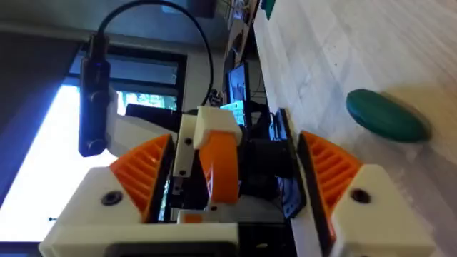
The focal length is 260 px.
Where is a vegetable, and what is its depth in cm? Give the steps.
Location: (388, 114)
Endpoints: (346, 98), (428, 139)
Apparent span = √((428 − 346)² + (139 − 98)²) = 92 px
True span ≈ 8.1 cm
Distance = focal length × true span / apparent span = 260 × 8.1 / 92 = 22.9 cm
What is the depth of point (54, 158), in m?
2.522
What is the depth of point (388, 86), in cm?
25.1
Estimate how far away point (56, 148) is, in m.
2.574
